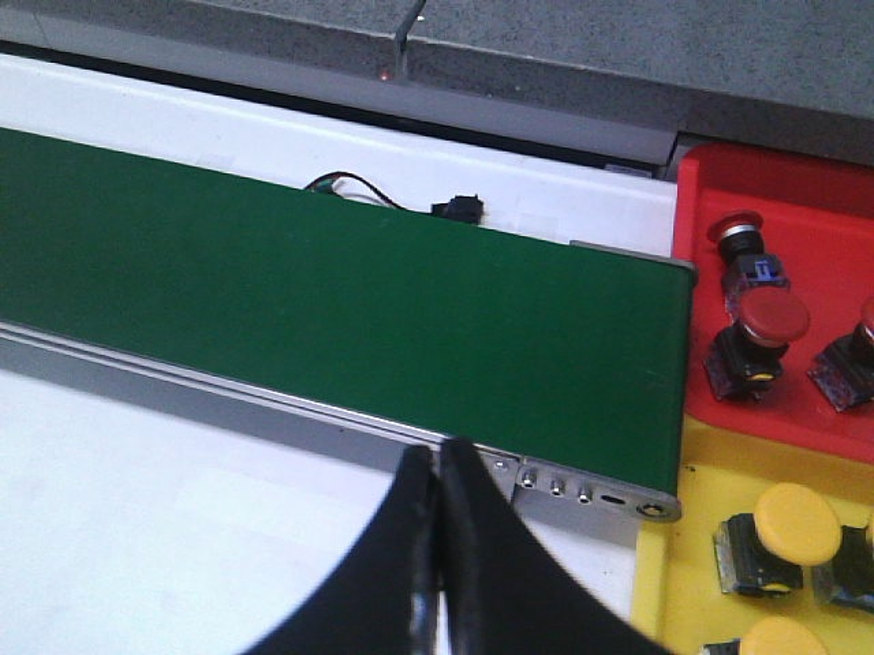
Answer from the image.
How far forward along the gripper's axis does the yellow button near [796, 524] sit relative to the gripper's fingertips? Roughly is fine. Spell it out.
one hundred sixty-one millimetres
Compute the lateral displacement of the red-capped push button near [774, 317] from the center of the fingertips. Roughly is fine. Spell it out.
right by one hundred eighty-seven millimetres
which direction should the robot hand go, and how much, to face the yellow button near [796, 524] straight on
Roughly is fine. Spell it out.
right by one hundred sixty-three millimetres and down by one hundred thirty millimetres
